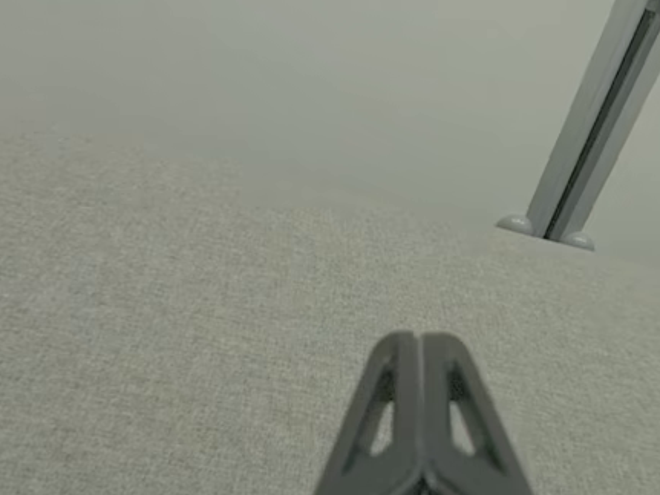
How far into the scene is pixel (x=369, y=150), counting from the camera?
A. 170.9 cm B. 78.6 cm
B. 78.6 cm
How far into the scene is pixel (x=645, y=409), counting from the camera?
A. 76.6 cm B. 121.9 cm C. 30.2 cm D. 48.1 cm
C. 30.2 cm
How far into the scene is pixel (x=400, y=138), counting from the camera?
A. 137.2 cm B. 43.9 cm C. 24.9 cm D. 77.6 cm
D. 77.6 cm
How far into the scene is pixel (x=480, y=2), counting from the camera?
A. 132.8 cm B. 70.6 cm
B. 70.6 cm
